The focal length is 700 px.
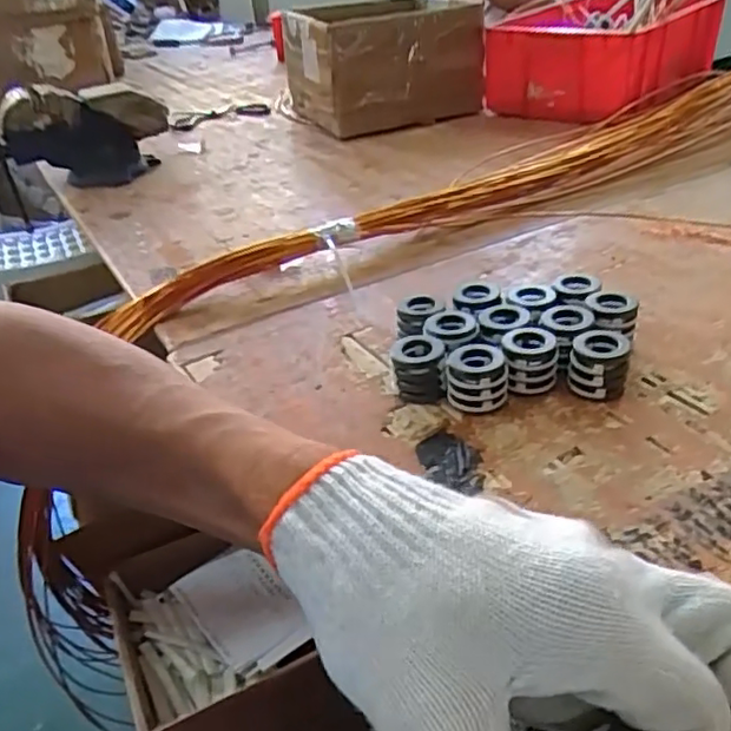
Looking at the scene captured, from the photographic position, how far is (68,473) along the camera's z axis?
0.301 m

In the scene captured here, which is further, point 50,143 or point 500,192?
point 50,143

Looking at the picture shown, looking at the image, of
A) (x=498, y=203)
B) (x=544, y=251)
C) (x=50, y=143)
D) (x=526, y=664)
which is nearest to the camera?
(x=526, y=664)

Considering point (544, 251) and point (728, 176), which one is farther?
point (728, 176)

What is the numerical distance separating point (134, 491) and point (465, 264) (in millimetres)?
655

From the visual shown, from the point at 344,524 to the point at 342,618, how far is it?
0.028 meters

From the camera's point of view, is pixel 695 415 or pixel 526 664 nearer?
pixel 526 664

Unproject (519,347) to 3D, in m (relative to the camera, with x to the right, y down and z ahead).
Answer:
(0.133, -0.013, 0.608)

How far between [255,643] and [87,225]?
726mm

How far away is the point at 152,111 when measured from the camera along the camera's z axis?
1.404m

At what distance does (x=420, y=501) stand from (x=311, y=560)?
38 mm

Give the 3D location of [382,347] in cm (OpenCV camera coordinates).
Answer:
(1.8, -1.6, 71.6)

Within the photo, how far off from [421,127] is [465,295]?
87.4 centimetres

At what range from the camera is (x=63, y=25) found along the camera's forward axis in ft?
6.553

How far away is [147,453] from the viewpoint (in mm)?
267

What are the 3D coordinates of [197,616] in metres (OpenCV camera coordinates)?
(-0.263, 0.393, 1.057)

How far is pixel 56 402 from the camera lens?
288 mm

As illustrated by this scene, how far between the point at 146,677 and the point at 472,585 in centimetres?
96.1

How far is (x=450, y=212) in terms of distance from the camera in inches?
37.95

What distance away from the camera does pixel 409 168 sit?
1294 mm

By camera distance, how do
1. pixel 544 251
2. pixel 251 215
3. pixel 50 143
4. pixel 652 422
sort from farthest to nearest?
pixel 50 143 > pixel 251 215 > pixel 544 251 > pixel 652 422

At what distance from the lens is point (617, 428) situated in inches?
22.27

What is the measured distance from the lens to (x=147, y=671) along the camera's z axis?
98.1cm
